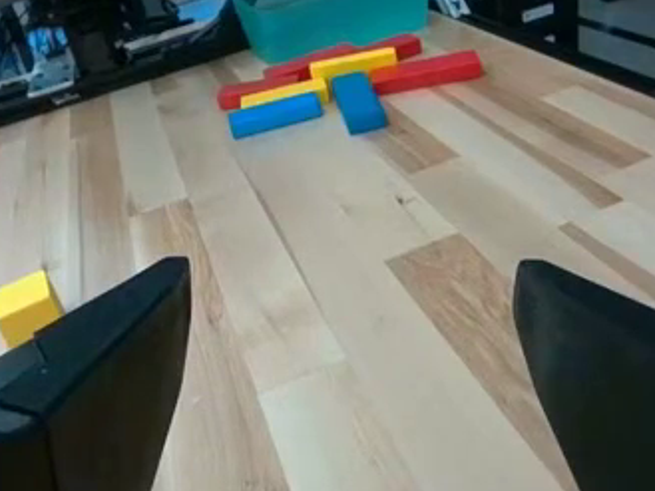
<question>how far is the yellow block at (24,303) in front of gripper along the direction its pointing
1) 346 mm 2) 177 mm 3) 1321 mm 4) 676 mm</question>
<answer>2</answer>
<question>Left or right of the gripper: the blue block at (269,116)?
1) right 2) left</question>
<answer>2</answer>
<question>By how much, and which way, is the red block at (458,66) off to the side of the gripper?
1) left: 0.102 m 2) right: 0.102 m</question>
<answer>2</answer>
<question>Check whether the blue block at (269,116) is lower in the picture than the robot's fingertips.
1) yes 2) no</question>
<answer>2</answer>
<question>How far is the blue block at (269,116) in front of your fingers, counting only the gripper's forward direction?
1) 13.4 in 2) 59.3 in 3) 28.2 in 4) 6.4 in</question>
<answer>1</answer>
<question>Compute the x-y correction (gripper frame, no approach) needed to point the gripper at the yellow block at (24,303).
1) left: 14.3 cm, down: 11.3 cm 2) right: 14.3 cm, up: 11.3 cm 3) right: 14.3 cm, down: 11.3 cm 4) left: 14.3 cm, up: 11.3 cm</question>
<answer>1</answer>
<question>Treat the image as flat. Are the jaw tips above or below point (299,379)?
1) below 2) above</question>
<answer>2</answer>
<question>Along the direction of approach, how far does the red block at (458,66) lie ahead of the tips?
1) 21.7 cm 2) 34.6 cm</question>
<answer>2</answer>
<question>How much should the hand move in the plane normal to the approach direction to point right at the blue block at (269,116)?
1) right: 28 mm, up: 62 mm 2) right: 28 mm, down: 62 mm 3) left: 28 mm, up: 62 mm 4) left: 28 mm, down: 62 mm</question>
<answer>4</answer>
